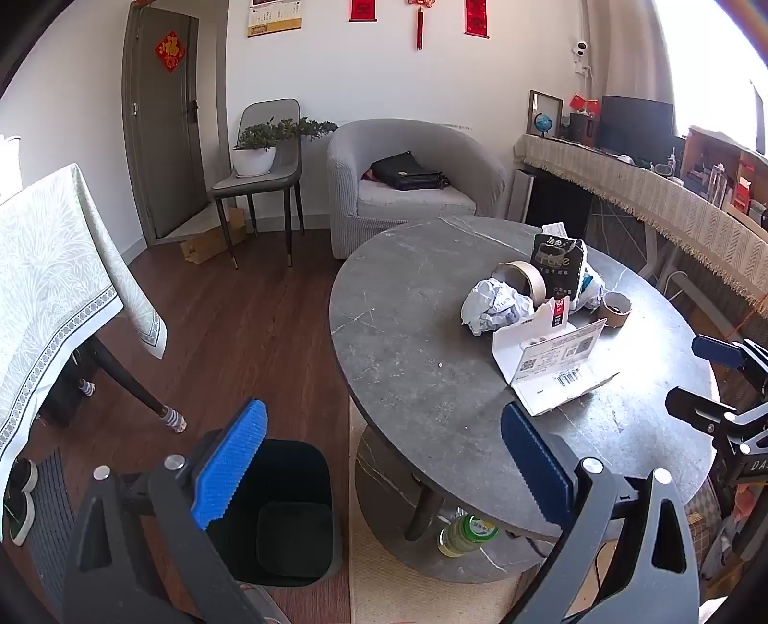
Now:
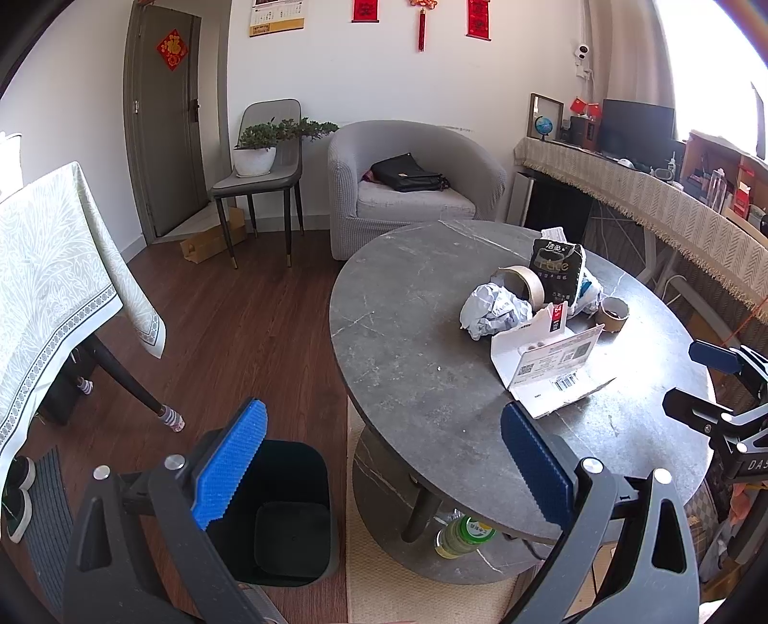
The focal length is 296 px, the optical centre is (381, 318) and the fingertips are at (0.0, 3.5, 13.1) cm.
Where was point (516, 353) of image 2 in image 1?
[518, 349]
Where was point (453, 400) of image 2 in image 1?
[454, 396]
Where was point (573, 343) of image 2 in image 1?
[575, 338]
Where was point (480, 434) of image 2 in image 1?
[482, 430]
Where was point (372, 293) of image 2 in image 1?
[372, 290]
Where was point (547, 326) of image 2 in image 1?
[549, 321]
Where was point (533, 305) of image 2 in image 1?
[534, 300]
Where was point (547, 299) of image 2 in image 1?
[548, 294]
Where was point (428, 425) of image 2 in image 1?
[429, 422]
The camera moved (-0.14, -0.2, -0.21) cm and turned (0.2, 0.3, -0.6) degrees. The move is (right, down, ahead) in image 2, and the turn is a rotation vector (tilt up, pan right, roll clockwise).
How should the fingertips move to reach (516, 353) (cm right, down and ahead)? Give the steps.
In image 1: (518, 349)
Lens distortion: small
Corrected for the turn = (518, 349) rotated by (-0.2, -0.3, 0.6) degrees = (516, 351)
Shift in y = 351 - 353 = -2 px, too small to triangulate
Depth by eye ≈ 21.2 cm
Right of the camera ≈ 10.6 cm
Down from the camera ≈ 2.8 cm
Offset = (right, down, depth) - fingertips = (10.6, 2.8, 21.2) - (0.0, 3.5, 13.1) = (10.6, -0.7, 8.1) cm
If I closed now, would that point be between the fingertips? no
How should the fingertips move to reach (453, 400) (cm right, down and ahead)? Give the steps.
In image 1: (454, 396)
Lens distortion: small
Corrected for the turn = (454, 396) rotated by (-0.2, -0.3, 0.6) degrees = (452, 398)
Shift in y = 398 - 400 = -2 px, too small to triangulate
Depth by eye ≈ 18.6 cm
Right of the camera ≈ 4.8 cm
Down from the camera ≈ 5.4 cm
Offset = (right, down, depth) - fingertips = (4.8, 5.4, 18.6) - (0.0, 3.5, 13.1) = (4.8, 1.9, 5.5) cm
If I closed now, would that point be between the fingertips? no
